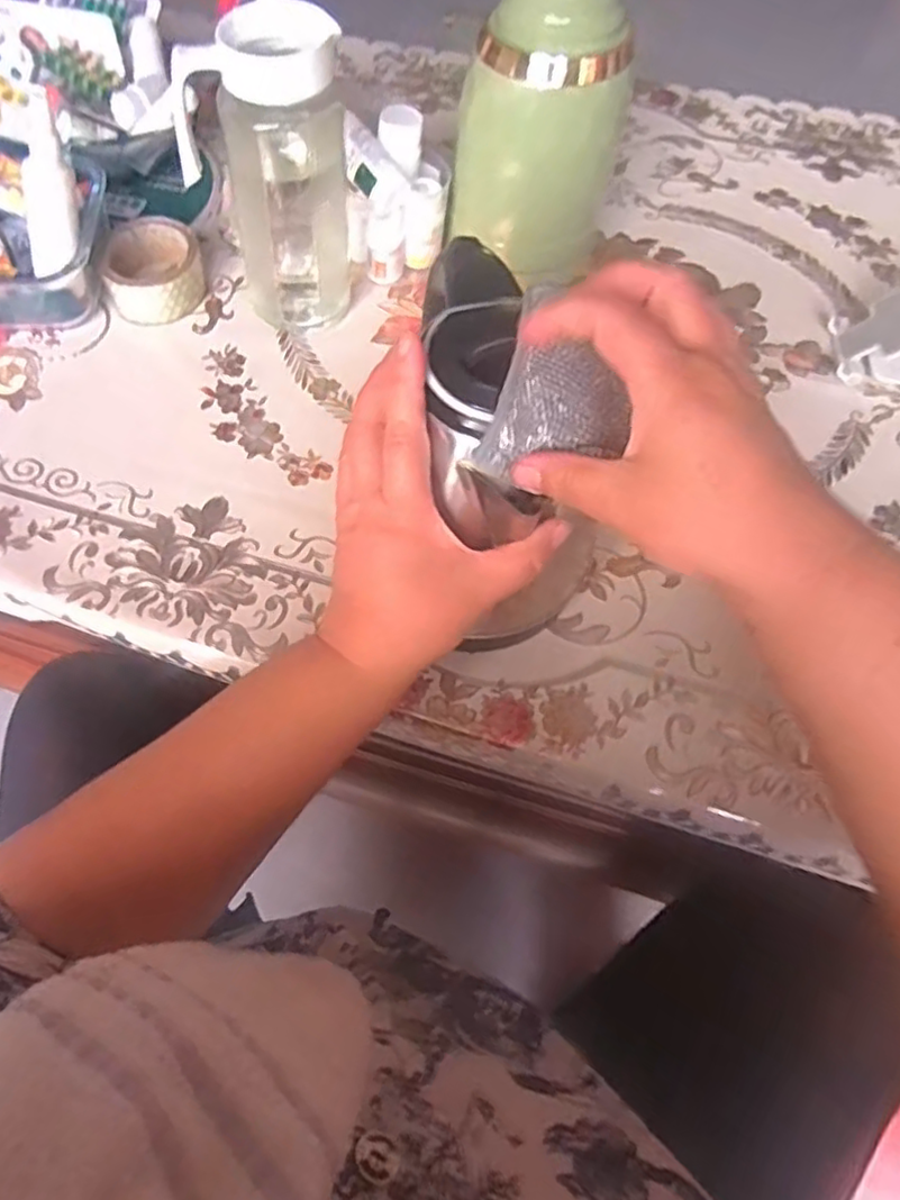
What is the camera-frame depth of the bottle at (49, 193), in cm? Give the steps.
Edges: (36, 85), (57, 273)
Actual size across the view ≈ 14.5 cm
Apparent size = √((57 − 36)² + (273 − 85)²) = 189 px
Focal length ≈ 710 px
Depth = focal length × actual size / apparent size = 710 × 14.5 / 189 = 54.5 cm
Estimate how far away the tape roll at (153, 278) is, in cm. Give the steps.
Edges: (151, 217), (151, 326)
Actual size across the view ≈ 9.5 cm
Apparent size = 326 − 217 = 109 px
Depth = focal length × actual size / apparent size = 710 × 9.5 / 109 = 61.9 cm
